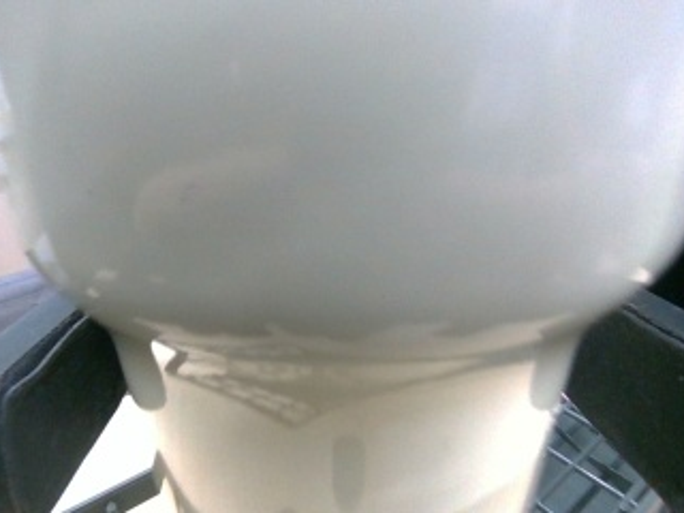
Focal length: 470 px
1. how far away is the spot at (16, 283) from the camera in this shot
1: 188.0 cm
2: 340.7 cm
1
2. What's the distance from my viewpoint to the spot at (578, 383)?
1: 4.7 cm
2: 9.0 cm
2
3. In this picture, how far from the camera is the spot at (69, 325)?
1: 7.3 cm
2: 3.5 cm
1
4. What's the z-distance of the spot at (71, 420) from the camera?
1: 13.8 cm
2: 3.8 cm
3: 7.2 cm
3
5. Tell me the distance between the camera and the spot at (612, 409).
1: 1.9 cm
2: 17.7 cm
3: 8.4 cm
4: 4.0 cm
3
